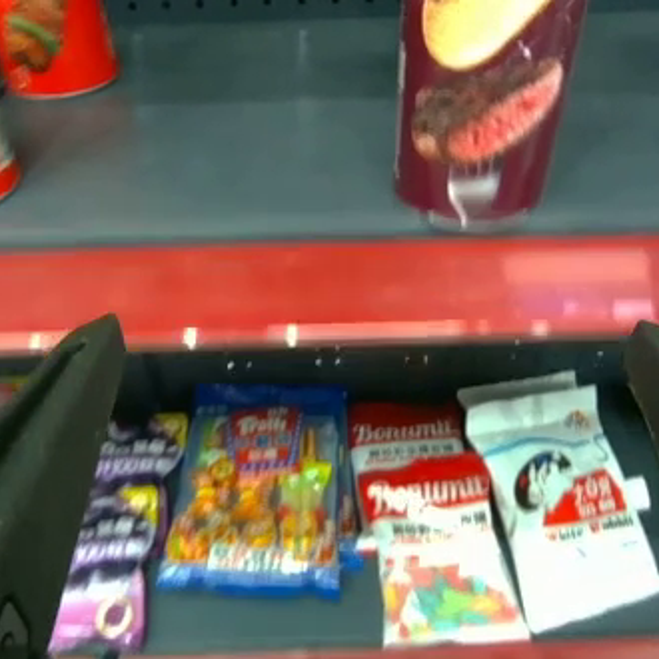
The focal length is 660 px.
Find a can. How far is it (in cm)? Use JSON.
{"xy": [484, 48], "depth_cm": 22.2}
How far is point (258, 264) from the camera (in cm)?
26.6
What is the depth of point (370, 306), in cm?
26.9
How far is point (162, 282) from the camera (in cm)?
27.0
